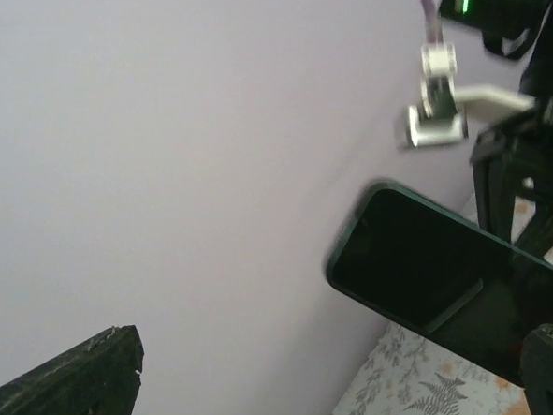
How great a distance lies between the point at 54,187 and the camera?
0.473m

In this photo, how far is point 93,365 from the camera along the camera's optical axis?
82mm

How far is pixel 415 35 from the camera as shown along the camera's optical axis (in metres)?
0.626

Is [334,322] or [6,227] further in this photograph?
[334,322]

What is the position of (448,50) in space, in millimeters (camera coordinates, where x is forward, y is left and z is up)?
(224, -100, 92)

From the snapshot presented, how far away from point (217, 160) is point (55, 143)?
0.177 metres

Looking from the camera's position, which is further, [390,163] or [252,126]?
[390,163]

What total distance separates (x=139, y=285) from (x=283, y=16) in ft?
1.286

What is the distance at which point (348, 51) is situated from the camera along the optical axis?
0.583m

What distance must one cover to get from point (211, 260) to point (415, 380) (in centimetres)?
33.5

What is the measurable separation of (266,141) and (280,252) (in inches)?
6.14

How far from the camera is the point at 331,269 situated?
9.52 inches

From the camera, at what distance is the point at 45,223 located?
0.475m

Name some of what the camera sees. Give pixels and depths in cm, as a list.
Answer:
- case (448, 278): 23.4 cm

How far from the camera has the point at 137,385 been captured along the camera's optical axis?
0.099 m

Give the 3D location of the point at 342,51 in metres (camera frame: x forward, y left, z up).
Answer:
(0.579, -0.097, 0.226)

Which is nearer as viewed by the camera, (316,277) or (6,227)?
(6,227)

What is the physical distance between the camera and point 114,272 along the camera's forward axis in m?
0.504
